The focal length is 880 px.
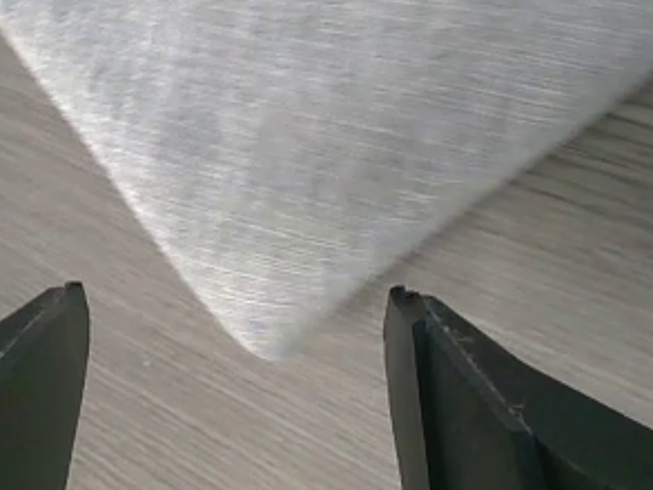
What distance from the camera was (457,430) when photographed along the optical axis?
0.361 feet

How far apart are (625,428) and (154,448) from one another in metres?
0.194

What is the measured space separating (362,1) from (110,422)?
156mm

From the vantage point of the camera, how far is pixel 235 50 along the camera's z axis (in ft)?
0.667

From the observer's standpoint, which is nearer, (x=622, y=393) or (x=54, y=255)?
(x=622, y=393)

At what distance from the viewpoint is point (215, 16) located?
0.203 m

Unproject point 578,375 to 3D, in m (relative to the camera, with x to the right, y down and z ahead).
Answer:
(0.052, 0.027, 0.186)

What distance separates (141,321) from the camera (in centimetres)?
25.1

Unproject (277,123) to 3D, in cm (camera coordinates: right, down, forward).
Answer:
(-1.2, -2.8, 20.3)

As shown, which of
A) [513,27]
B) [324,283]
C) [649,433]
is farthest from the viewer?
[324,283]

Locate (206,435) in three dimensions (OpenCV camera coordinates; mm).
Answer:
(-35, 54, 250)

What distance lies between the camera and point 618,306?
178mm

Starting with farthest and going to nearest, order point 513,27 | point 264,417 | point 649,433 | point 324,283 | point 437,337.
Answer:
point 264,417, point 324,283, point 513,27, point 437,337, point 649,433

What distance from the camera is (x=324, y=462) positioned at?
0.754ft

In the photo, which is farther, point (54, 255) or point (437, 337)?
point (54, 255)

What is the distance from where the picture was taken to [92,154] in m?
0.242

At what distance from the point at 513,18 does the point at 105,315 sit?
0.149 m

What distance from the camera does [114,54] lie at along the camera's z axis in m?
0.217

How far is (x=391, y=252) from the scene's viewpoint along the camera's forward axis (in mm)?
196

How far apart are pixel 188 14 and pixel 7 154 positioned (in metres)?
0.089

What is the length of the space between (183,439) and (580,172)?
0.462ft

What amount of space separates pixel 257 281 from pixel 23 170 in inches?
3.78

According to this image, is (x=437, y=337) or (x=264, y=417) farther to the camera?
(x=264, y=417)
